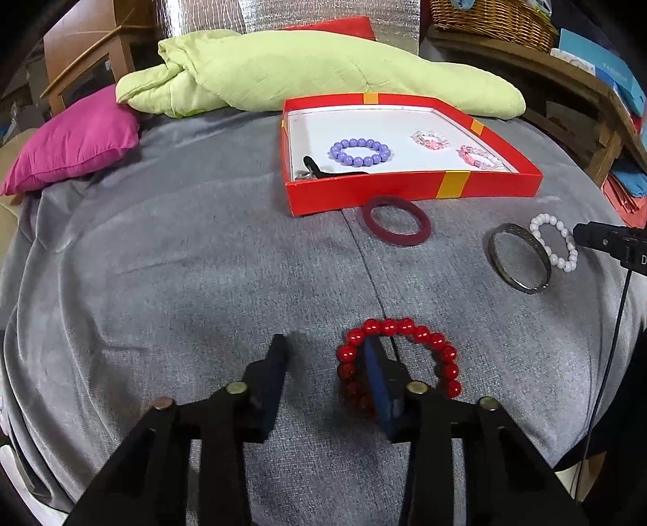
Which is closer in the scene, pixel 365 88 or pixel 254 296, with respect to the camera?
pixel 254 296

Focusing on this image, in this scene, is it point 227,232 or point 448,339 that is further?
point 227,232

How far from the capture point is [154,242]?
18.5cm

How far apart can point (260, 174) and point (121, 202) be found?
223 millimetres

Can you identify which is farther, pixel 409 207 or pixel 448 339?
pixel 409 207

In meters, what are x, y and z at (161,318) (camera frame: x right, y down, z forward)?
(-0.109, 0.027, 0.140)

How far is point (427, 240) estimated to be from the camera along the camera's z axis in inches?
6.36

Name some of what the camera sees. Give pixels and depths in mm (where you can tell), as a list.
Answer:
- red bead bracelet (404, 325)
- black hair tie (311, 164)
- red box (412, 190): 179 mm
- purple bracelet (359, 153)
- pink cushion (77, 138)
- dark red bangle (398, 241)

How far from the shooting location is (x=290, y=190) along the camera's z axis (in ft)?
0.554

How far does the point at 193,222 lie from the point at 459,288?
8.50 inches

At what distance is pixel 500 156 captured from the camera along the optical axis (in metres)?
0.226

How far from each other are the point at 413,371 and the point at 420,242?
8.5cm

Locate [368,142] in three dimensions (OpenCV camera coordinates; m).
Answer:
(0.049, -0.145, 0.236)

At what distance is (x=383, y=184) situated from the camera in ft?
0.565

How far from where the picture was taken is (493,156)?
238 millimetres

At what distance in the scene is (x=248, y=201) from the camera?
0.206 m

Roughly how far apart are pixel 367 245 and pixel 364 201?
43 millimetres

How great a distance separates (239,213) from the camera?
196 millimetres
